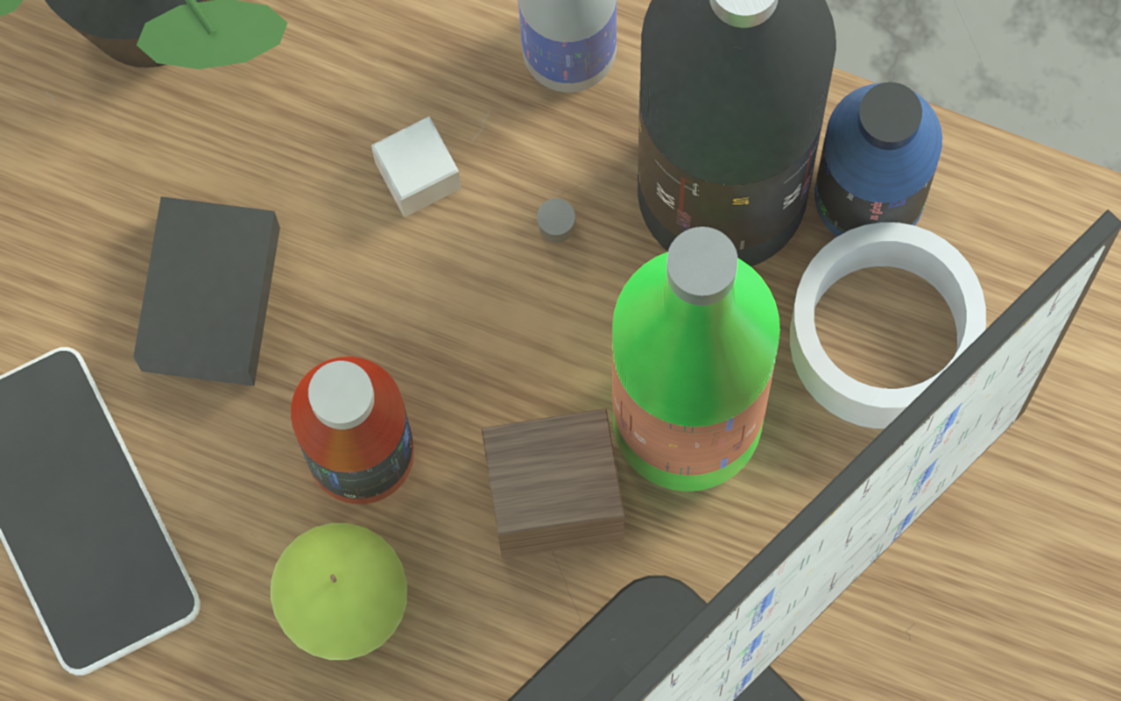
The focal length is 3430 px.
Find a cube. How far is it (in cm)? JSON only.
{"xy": [416, 166], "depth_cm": 173.8}
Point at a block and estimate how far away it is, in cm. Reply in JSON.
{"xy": [207, 291], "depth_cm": 172.6}
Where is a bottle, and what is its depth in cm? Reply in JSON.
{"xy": [353, 429], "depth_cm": 162.2}
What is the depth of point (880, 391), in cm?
169.1
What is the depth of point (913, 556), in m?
1.720
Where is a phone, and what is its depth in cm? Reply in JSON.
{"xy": [83, 520], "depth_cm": 172.2}
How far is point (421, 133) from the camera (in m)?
1.742
